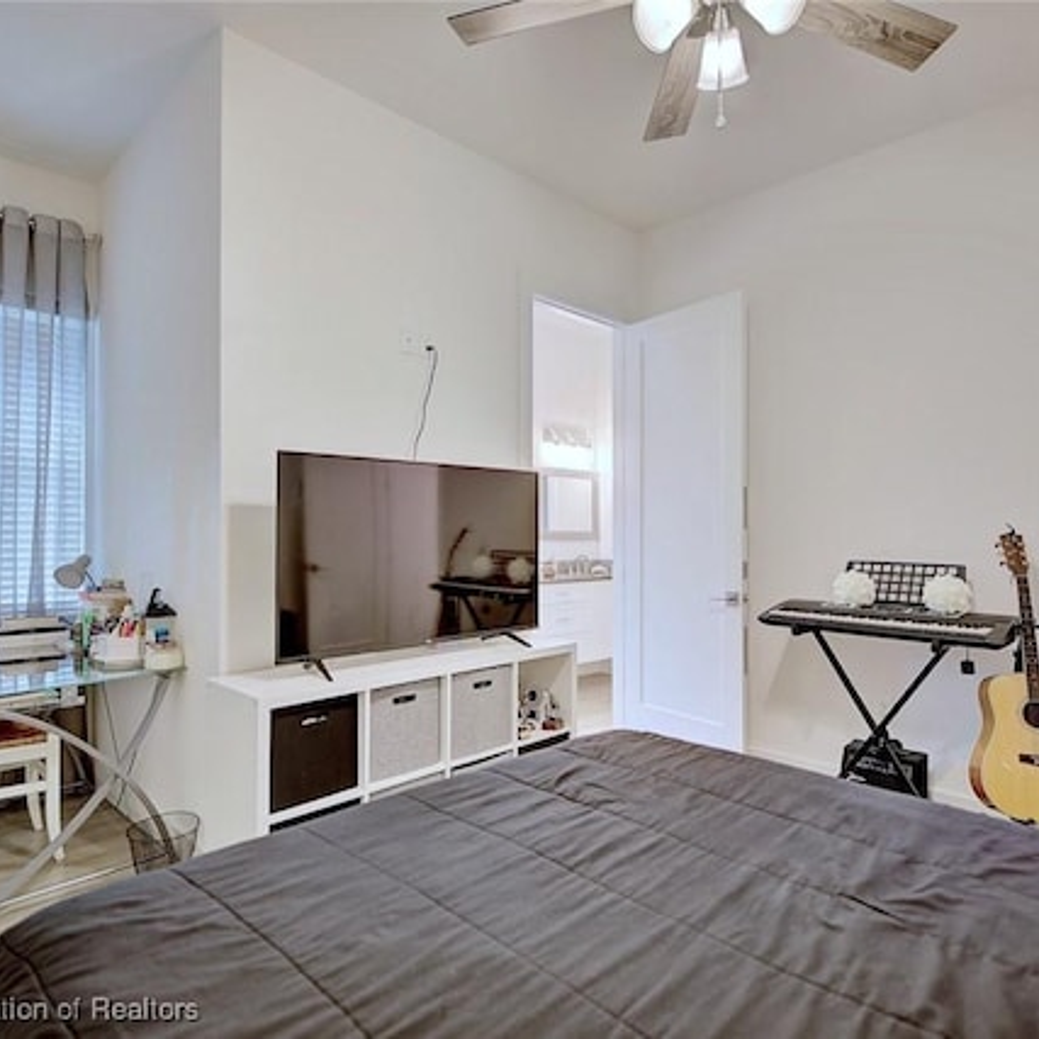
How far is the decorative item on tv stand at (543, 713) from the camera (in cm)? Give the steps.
Edges: (543, 688), (543, 738)
Physical size ≈ 22.1 cm
Size in pixels = 738 − 688 = 50 px
Focal length ≈ 740 px
Depth = focal length × physical size ÷ size in pixels = 740 × 22.1 ÷ 50 = 327.1 cm
